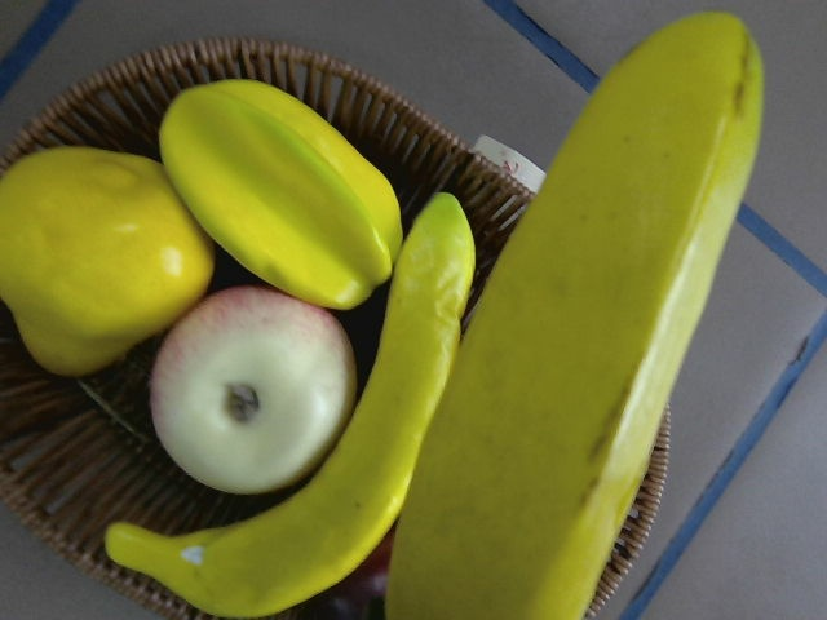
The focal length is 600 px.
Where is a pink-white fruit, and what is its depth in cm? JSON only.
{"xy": [253, 381], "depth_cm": 21.1}
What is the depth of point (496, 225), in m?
0.273
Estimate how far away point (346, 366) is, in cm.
23.2
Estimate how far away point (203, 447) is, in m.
0.211
